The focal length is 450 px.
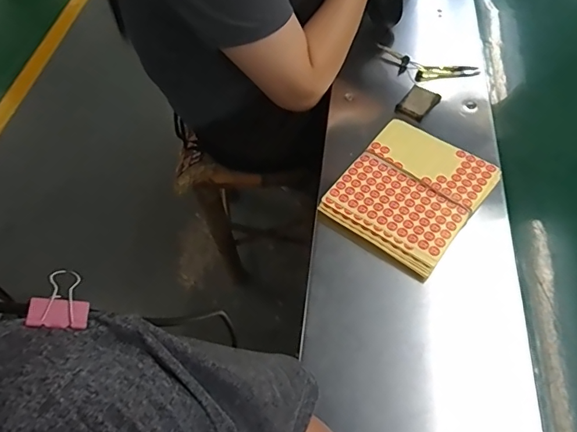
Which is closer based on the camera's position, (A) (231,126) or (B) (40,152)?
(A) (231,126)

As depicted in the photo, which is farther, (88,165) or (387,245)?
(88,165)

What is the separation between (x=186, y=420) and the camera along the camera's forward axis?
233 millimetres

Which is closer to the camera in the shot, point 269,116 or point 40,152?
point 269,116

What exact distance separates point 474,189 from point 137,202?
1.56 metres

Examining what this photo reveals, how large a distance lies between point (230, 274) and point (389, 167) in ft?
2.71

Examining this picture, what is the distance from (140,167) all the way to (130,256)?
1.208ft

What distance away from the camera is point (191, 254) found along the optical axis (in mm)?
1442

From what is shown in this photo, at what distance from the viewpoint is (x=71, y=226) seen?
1782 millimetres

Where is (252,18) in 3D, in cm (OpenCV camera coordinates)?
(-4.7, -25.6, 58.3)

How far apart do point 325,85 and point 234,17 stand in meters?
0.17

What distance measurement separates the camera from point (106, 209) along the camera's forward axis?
6.023 feet

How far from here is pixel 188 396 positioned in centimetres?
23.9

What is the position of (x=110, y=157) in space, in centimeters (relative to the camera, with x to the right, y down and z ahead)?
(-70.5, -23.4, 177.7)

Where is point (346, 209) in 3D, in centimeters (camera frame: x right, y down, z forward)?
(7.2, -0.8, 56.0)

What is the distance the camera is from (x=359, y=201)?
56.4cm

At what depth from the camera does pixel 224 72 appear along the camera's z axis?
700mm

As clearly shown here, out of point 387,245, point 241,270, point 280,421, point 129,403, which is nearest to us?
point 129,403

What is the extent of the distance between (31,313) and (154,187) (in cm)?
172.5

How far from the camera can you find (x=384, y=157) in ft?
1.97

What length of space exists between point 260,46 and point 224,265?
0.80 meters

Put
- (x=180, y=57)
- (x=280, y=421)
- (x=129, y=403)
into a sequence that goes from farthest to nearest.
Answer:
(x=180, y=57)
(x=280, y=421)
(x=129, y=403)

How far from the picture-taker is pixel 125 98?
175.7cm
